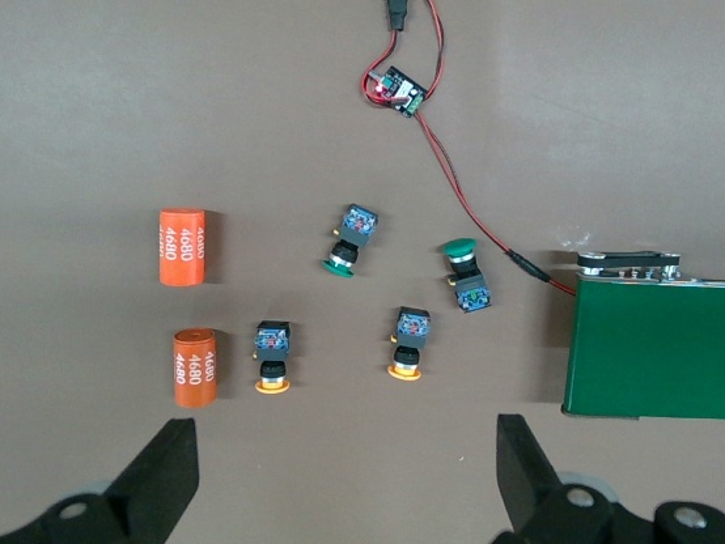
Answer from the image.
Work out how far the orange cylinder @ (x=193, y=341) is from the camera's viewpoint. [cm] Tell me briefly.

The estimated depth of the orange cylinder @ (x=193, y=341) from the camera is 56.4 centimetres.

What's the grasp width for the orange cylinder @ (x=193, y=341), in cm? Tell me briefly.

Width-wise, the orange cylinder @ (x=193, y=341) comes in at 4.3 centimetres.

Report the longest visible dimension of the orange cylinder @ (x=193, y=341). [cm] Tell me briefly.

The real-world length of the orange cylinder @ (x=193, y=341) comes to approximately 8.8 centimetres.

